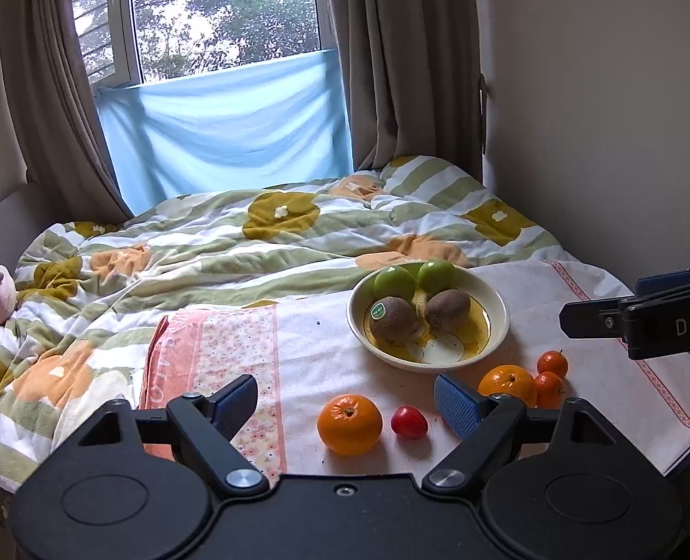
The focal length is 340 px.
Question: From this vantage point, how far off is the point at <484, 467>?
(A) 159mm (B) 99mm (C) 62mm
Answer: C

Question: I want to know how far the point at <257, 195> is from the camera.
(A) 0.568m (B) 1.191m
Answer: B

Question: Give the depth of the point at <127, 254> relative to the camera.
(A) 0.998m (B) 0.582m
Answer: A

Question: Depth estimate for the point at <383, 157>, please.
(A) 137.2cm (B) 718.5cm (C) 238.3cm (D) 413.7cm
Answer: A

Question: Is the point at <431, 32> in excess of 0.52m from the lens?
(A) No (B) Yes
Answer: B

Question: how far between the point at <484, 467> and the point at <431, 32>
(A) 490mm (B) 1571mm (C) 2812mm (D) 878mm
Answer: B

